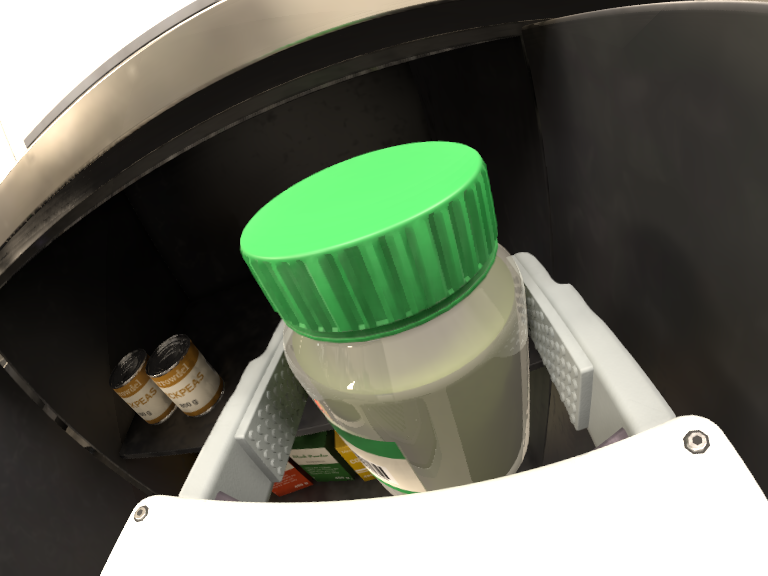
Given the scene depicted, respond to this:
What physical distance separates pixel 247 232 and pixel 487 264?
6.6 cm

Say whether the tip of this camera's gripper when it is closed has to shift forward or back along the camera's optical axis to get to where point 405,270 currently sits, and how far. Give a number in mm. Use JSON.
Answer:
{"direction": "back", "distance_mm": 75}

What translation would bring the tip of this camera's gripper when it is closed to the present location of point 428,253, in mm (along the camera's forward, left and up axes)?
(-75, 1, 13)

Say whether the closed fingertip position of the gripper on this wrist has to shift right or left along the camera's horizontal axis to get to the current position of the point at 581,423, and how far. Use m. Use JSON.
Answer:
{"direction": "right", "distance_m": 0.040}

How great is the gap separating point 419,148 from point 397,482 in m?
0.120

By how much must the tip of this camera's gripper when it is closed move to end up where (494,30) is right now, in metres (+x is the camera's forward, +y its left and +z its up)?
(0.059, -0.072, 0.197)

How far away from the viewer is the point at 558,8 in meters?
0.210

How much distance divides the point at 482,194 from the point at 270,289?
0.183 feet

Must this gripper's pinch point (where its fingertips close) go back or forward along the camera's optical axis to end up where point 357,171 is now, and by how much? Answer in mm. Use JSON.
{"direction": "back", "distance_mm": 39}

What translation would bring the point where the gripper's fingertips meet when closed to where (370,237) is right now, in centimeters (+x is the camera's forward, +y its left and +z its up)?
(-7.9, 1.3, 1.6)

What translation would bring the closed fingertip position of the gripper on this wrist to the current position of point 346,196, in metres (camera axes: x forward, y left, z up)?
(-0.056, 0.020, 0.030)

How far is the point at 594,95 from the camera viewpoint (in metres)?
0.130

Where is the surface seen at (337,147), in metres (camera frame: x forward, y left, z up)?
(0.759, 0.106, 0.320)

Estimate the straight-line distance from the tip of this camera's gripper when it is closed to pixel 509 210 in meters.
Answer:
0.313

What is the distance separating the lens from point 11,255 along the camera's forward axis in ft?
0.905

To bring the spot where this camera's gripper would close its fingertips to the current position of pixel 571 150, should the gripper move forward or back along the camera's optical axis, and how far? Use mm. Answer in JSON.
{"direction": "forward", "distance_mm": 39}

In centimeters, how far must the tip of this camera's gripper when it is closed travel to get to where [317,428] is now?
38.8

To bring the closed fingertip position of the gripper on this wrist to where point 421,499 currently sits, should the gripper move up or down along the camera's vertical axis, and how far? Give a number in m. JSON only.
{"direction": "down", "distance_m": 0.023}

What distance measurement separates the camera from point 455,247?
74mm

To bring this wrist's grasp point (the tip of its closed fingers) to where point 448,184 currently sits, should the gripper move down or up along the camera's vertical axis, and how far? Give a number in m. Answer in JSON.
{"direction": "up", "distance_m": 0.029}
